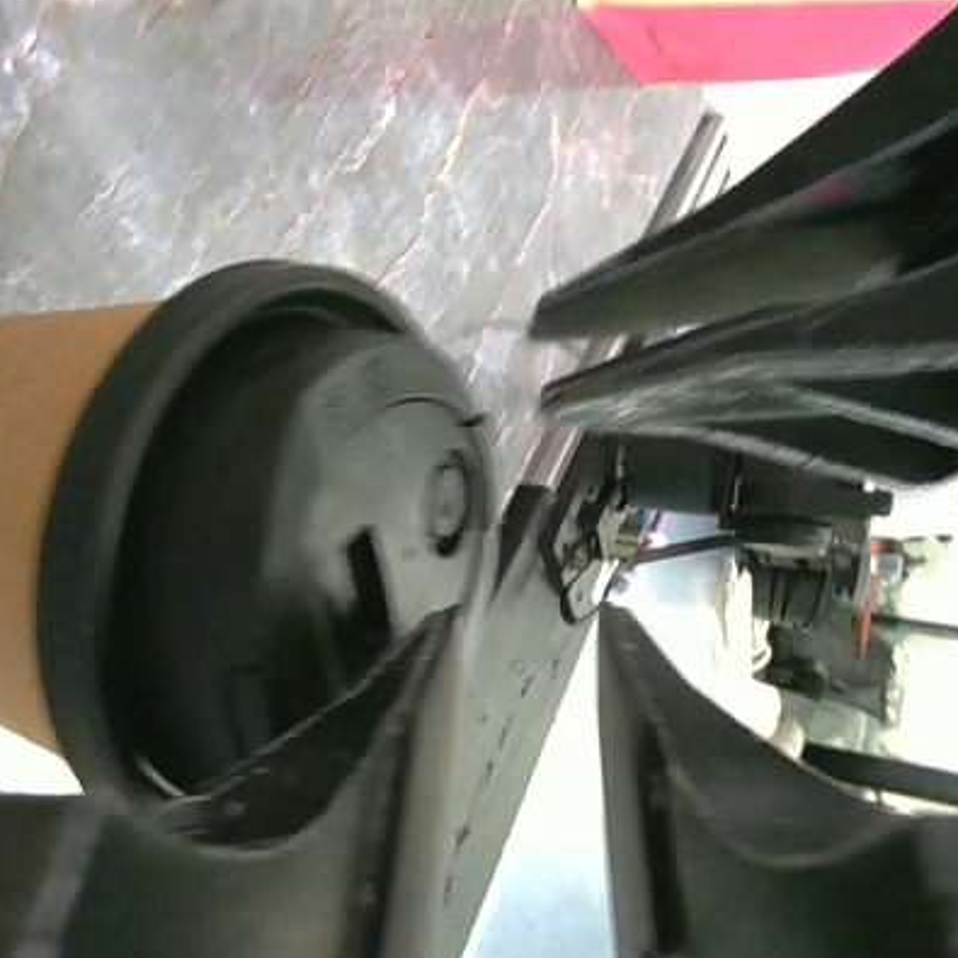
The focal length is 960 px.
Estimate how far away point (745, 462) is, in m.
0.486
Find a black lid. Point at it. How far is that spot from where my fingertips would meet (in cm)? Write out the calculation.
Where the fingertips would meet: pixel (524, 627), depth ≈ 14.9 cm
Black lid: pixel (270, 503), depth ≈ 11.3 cm
Forward = object depth − fingertip depth = 11.3 − 14.9 = -3.6 cm
Right of the fingertips ≈ -3.0 cm
Down from the fingertips ≈ -1.9 cm
Straight-line distance = √(forward² + right² + down²) = √((-3.6)² + (-3.0)² + (-1.9)²) = 5.1 cm
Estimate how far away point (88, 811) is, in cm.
4.0
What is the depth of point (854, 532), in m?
0.457
